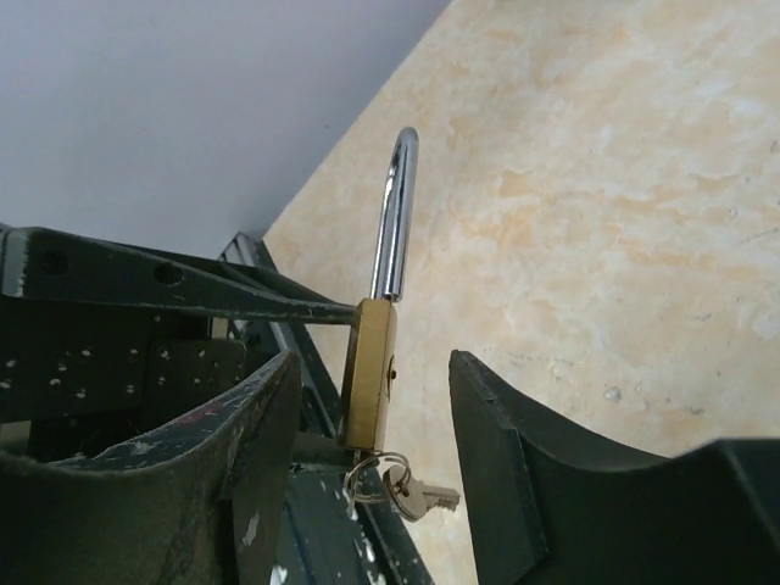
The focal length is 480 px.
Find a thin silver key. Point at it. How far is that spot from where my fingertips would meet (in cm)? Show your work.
Where the fingertips would meet: at (377, 361), depth: about 14.9 cm
Thin silver key: at (412, 499), depth: about 16.2 cm
Ahead = object depth - fingertip depth = 16.2 - 14.9 = 1.3 cm
Right of the fingertips: about 1.1 cm
Down from the fingertips: about 4.9 cm
Distance = sqrt(ahead^2 + right^2 + down^2) = sqrt(1.3^2 + 1.1^2 + 4.9^2) = 5.2 cm
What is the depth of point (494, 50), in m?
0.512
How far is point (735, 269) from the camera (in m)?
0.266
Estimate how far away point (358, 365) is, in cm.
14.1
